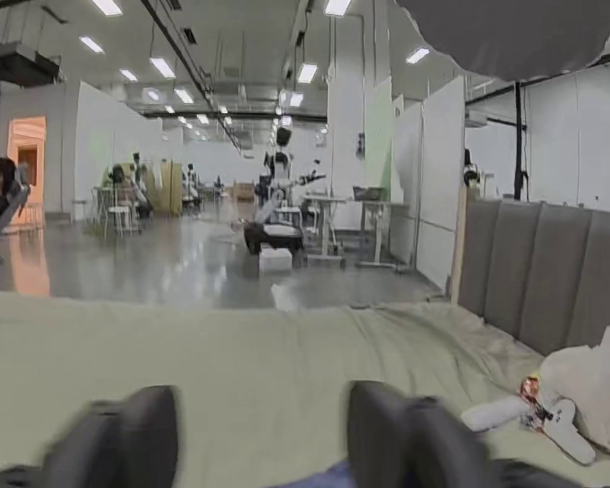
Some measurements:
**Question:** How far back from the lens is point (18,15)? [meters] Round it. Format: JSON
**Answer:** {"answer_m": 4.2}

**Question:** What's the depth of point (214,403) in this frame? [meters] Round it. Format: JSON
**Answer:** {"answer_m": 0.5}

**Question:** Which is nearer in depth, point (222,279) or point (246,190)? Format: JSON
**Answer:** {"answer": "point (222,279)"}

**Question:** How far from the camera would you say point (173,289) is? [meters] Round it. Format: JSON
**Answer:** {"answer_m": 2.7}

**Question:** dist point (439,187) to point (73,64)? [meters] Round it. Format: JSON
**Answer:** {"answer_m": 7.3}

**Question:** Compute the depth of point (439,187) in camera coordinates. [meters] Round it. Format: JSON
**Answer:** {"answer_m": 2.9}

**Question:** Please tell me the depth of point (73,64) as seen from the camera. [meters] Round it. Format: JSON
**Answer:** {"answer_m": 5.6}

